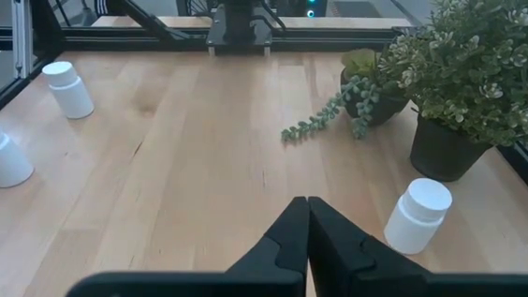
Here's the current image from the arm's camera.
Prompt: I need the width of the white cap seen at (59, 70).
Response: Approximately 3.3 cm.

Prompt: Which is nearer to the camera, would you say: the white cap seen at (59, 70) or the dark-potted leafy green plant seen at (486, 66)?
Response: The dark-potted leafy green plant.

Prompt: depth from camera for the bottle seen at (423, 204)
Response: Approximately 25.2 cm.

